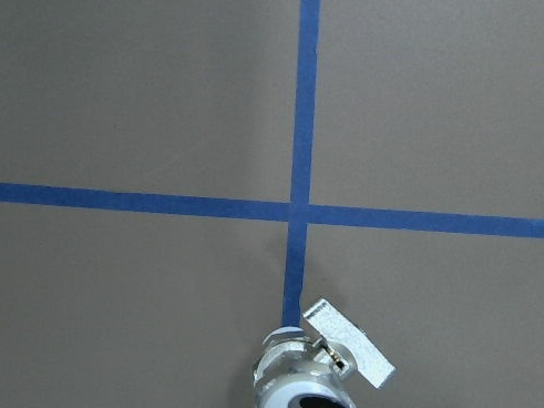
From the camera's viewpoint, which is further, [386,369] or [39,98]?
[39,98]

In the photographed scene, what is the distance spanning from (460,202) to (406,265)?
4.3 centimetres

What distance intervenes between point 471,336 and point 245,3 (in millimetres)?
210

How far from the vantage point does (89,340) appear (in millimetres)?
272

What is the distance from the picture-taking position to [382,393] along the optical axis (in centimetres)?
27.5

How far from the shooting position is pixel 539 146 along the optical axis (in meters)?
0.268

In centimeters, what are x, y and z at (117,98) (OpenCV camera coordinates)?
(-8.0, -5.5, 26.5)

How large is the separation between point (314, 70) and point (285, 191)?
0.064 metres

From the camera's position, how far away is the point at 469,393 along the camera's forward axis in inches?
10.82

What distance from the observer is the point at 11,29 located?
26.3 centimetres

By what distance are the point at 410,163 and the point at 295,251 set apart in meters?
0.075

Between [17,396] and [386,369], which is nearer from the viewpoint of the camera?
[386,369]

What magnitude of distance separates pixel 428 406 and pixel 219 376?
0.114 m

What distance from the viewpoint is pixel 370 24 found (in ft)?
0.866

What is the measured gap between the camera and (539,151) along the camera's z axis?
268mm

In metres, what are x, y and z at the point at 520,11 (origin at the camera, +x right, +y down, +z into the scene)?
(0.126, -0.097, 0.264)

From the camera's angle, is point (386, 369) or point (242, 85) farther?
point (242, 85)

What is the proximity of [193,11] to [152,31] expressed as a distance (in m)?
0.023

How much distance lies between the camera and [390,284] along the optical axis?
271 millimetres

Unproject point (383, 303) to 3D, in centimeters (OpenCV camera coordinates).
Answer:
(6.0, 5.3, 27.2)

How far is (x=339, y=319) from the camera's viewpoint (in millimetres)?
224
